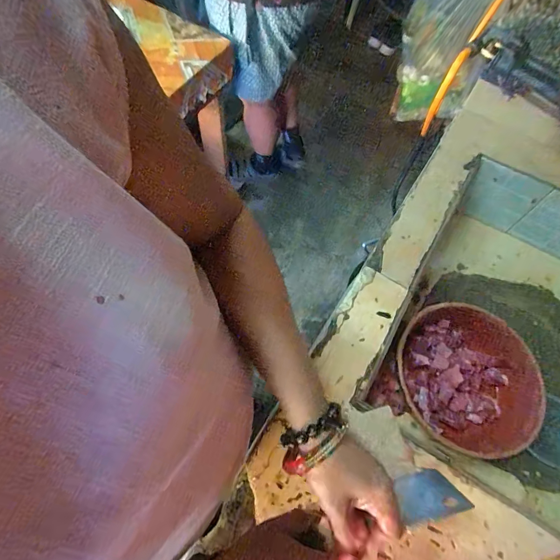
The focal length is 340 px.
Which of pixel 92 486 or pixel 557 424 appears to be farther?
pixel 557 424

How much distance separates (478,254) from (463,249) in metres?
0.034

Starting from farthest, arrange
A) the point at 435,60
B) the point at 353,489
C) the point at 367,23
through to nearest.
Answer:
1. the point at 367,23
2. the point at 435,60
3. the point at 353,489

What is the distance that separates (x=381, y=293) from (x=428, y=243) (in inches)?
4.76

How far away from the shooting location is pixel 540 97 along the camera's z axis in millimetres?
623

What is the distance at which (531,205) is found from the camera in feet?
2.030

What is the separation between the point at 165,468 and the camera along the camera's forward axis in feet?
0.596

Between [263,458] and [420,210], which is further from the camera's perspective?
[420,210]

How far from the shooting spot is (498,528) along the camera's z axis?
0.397 meters

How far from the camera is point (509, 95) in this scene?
2.120 ft

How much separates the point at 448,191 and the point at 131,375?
0.566m

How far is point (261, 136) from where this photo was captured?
138.5cm

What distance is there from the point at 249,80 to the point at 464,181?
654mm

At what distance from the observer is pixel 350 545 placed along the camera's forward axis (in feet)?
0.967

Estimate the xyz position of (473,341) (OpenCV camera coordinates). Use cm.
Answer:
(32.3, 10.0, 58.1)

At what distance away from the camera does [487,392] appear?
22.28 inches

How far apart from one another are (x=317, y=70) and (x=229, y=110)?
116.3 centimetres

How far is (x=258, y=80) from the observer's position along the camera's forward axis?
2.956ft

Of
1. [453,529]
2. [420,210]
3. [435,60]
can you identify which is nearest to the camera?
[453,529]

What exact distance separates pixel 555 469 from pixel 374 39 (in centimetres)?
195.2

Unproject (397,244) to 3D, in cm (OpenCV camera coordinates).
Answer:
(18.1, -5.7, 52.3)

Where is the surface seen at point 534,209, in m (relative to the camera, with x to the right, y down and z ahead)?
(0.467, -0.132, 0.622)

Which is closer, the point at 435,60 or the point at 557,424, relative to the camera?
the point at 557,424
